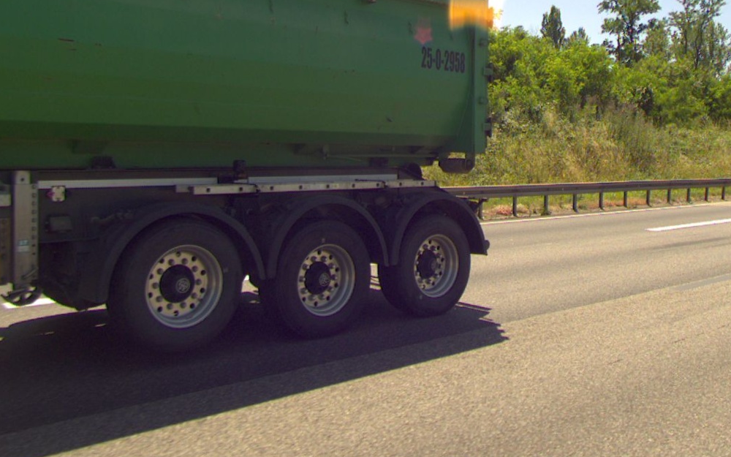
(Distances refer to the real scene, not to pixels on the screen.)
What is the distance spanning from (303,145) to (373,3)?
56.8 inches

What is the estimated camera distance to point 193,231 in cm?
559

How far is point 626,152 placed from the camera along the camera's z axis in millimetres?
27748

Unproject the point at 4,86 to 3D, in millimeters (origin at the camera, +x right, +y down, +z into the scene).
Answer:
(-2331, -894, 4827)

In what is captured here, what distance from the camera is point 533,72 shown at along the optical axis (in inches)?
1275

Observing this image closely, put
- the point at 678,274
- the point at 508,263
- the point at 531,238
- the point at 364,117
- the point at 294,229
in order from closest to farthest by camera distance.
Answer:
the point at 294,229
the point at 364,117
the point at 678,274
the point at 508,263
the point at 531,238

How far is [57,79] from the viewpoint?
497 cm

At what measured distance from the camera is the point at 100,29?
503 centimetres

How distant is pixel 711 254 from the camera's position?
1099 centimetres

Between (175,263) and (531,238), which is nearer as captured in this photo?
(175,263)

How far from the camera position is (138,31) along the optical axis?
5206 millimetres

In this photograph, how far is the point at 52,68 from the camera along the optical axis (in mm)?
4940

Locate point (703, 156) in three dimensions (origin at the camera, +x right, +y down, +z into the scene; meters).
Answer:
(15.05, -3.04, 31.10)

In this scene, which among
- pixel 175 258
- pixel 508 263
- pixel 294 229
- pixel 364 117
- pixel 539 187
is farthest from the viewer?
pixel 539 187

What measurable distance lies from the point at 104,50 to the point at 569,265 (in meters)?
6.94

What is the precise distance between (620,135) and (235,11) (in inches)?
969

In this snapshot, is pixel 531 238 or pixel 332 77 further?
pixel 531 238

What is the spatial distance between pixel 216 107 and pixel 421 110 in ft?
7.03

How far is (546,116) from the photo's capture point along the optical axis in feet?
88.1

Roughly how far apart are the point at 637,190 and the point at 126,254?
21693mm

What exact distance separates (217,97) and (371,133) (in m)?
1.68

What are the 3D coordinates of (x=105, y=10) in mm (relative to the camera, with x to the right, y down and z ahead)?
(-1785, -1448, 5033)

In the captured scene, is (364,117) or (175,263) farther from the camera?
(364,117)
